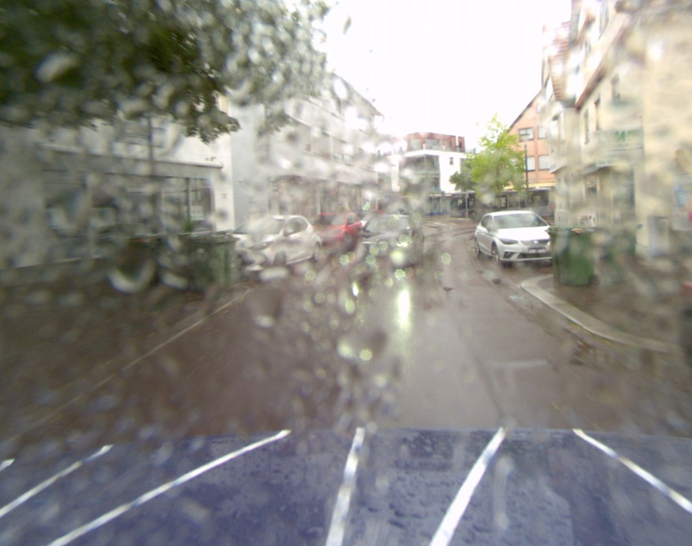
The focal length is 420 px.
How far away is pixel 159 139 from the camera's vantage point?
12.4m

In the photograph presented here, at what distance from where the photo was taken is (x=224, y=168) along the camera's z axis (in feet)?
48.8

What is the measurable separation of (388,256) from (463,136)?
63.1 metres

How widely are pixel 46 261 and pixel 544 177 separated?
44642mm

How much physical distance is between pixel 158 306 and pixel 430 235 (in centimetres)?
1908

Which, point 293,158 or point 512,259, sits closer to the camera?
point 512,259

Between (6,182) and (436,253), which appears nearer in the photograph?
(6,182)

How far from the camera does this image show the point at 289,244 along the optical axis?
1107cm

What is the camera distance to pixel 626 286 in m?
7.39

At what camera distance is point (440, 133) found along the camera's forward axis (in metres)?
63.9

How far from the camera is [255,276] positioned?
10.00 meters

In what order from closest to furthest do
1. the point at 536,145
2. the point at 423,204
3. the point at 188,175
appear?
the point at 188,175
the point at 536,145
the point at 423,204

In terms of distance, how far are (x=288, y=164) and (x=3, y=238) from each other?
1136 centimetres

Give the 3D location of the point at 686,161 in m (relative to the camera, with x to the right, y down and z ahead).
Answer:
(7.22, -2.35, 8.42)

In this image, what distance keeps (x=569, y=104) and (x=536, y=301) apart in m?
15.2

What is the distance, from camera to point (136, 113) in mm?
7653

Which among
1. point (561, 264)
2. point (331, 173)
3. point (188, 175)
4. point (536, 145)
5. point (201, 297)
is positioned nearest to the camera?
point (561, 264)

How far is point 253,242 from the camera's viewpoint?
34.2ft

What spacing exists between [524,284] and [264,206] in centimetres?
1338

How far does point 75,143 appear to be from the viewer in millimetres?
10344

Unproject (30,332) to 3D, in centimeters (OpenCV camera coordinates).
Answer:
(-448, 81, 637)

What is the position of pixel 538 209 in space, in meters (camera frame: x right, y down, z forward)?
(18.25, -6.05, 38.76)
